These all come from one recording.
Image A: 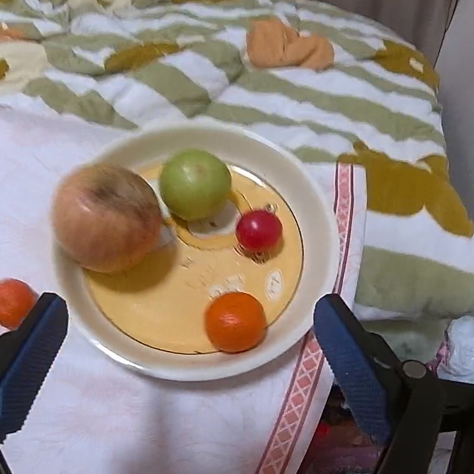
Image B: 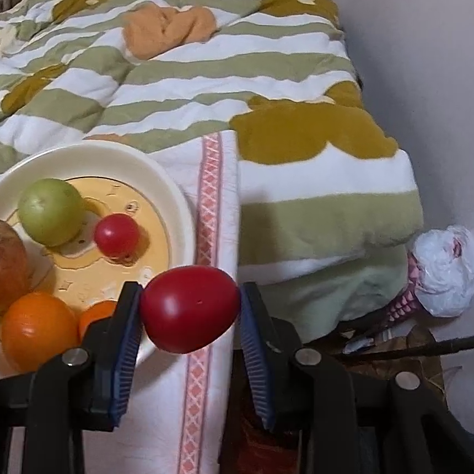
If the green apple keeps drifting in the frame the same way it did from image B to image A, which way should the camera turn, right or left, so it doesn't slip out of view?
right
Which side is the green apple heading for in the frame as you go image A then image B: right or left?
left
